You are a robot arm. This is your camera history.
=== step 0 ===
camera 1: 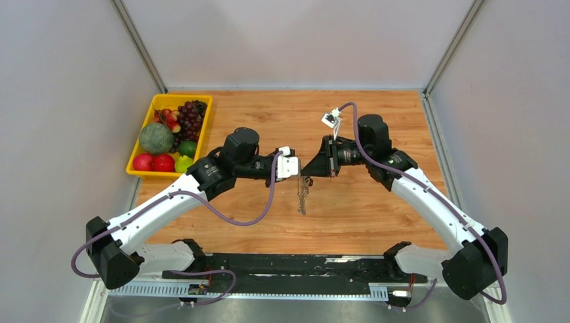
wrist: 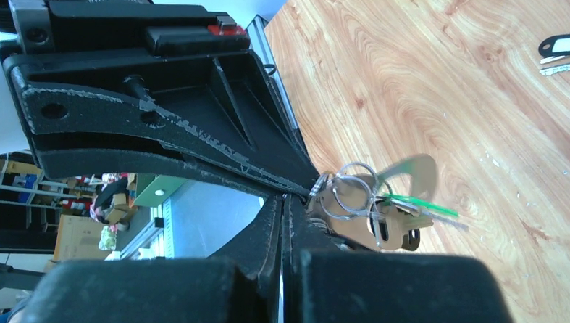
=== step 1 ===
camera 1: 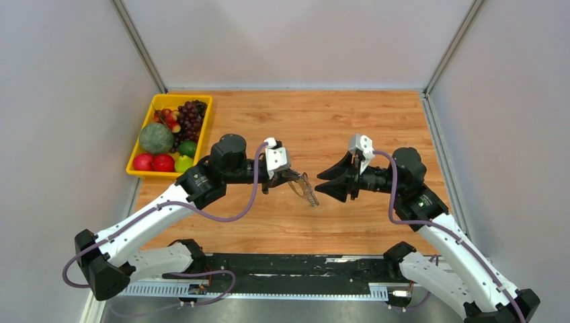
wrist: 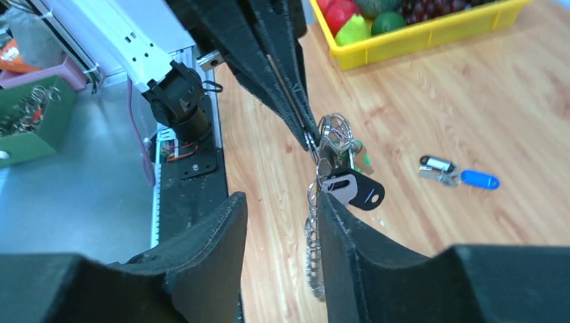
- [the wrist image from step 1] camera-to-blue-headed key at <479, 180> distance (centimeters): 43.3
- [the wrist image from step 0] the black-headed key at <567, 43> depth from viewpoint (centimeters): 29.4
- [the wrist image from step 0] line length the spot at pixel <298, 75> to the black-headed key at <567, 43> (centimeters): 37.7
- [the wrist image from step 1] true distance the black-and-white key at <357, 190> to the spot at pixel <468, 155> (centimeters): 34.8
